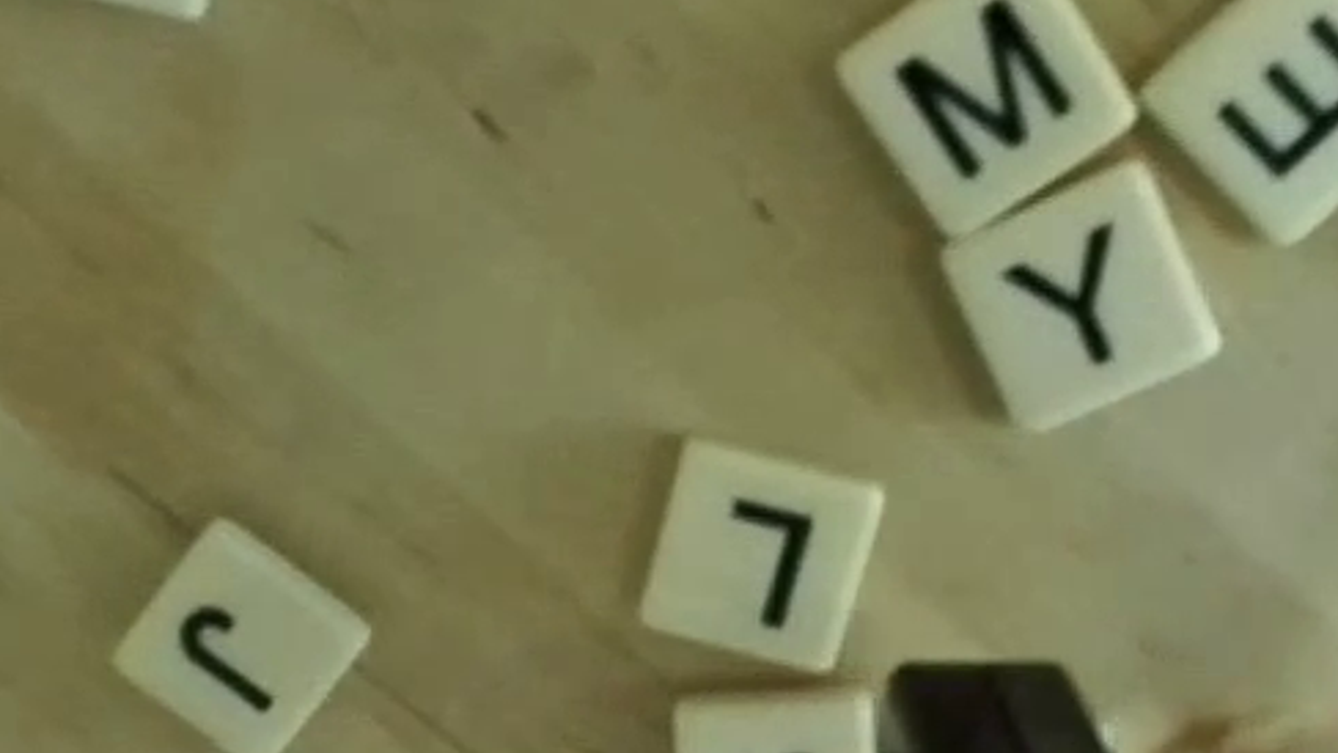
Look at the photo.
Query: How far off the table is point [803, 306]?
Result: Its height is 0.0 cm.
